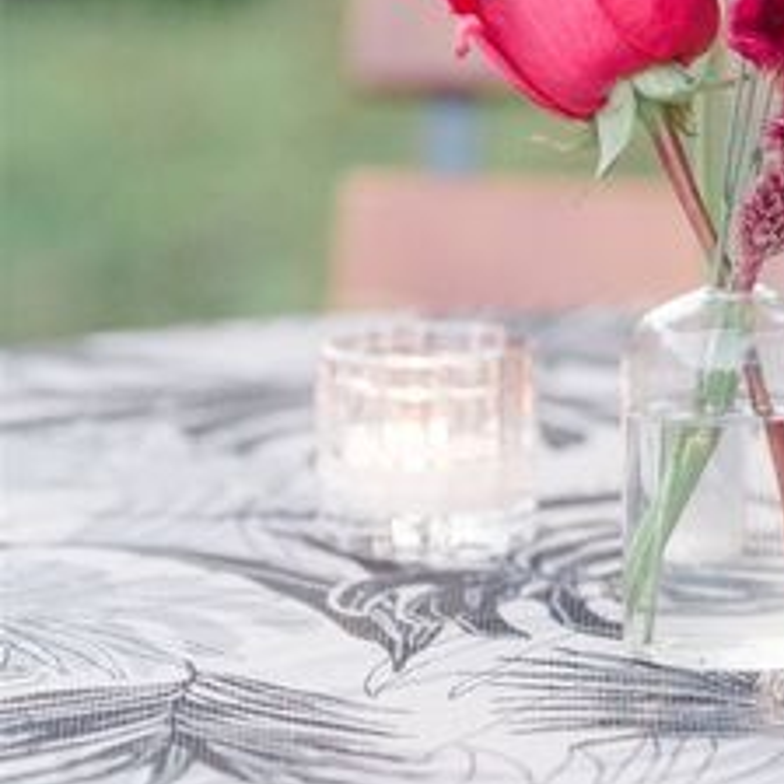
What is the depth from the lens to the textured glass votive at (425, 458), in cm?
205.7
